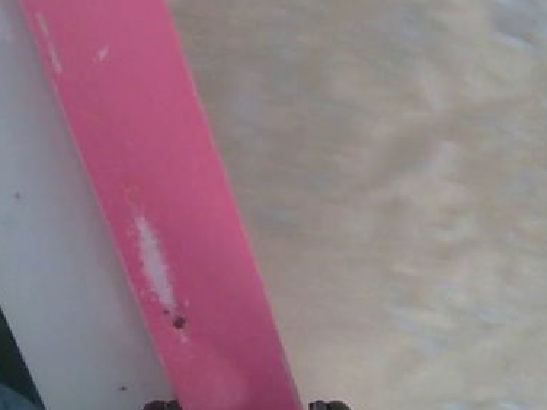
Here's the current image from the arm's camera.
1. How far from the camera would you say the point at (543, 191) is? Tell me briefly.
Roughly 5.6 inches from the viewpoint.
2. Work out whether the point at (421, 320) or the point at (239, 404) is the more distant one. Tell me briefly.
The point at (421, 320), it's more distant.
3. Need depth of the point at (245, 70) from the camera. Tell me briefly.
Roughly 4.4 inches.
